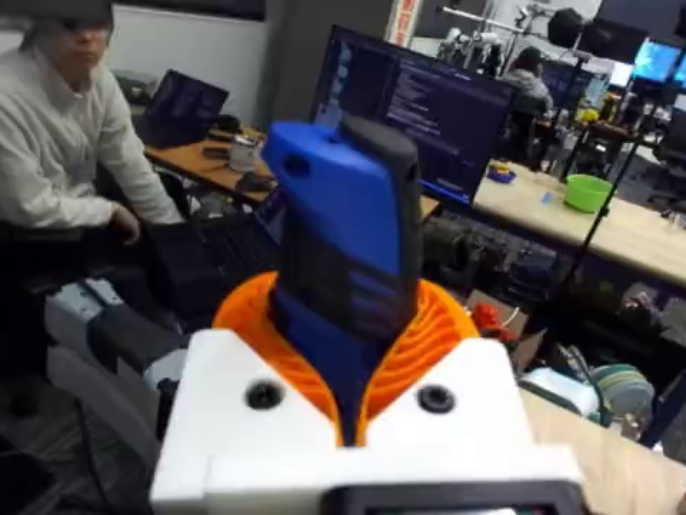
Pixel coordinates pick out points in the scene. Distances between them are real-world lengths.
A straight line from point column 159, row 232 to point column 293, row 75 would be 7.8 feet long.
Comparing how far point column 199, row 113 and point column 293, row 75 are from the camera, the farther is point column 293, row 75.
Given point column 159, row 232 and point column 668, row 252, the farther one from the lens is point column 668, row 252.
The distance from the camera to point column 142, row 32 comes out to 7.8 feet.
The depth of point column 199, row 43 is 9.0 feet.
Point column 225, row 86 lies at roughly 10.0 feet from the camera.
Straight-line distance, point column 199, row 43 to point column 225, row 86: 1.1 feet.
